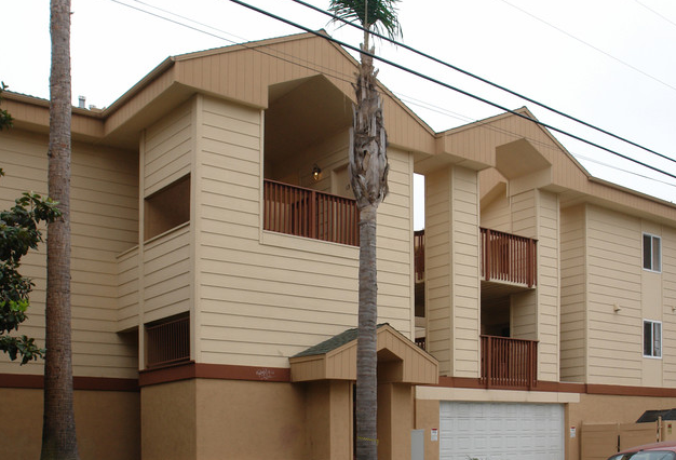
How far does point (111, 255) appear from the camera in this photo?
20234mm

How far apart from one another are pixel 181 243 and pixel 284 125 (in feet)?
15.9

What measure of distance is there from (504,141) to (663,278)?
804cm

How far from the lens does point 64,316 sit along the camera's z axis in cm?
1393

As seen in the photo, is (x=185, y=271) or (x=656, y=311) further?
(x=656, y=311)

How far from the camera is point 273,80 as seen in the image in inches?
735

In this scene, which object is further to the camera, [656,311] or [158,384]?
[656,311]

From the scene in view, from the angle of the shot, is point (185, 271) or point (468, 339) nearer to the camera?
point (185, 271)

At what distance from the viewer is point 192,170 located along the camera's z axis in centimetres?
1743

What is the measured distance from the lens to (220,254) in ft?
57.2

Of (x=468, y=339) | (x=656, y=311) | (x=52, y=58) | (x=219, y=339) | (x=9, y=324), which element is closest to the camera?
(x=9, y=324)

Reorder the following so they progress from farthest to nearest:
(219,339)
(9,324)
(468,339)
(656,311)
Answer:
(656,311) > (468,339) > (219,339) > (9,324)

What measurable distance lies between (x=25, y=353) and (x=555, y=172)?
15.7 m

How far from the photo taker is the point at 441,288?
22.0 meters

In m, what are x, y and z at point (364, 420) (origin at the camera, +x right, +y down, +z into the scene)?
(0.42, 3.02, 14.15)

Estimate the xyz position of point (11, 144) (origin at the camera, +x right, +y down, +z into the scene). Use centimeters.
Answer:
(-671, -175, 1885)

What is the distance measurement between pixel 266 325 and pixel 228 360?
114 cm

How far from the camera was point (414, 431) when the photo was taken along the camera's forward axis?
55.6ft

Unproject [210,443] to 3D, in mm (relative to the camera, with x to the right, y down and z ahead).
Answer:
(-2377, 3960, 16598)

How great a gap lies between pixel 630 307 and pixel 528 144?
20.6ft

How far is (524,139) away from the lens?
23596mm

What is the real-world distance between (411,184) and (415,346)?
4.05 metres

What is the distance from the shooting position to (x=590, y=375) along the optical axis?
24.7 metres
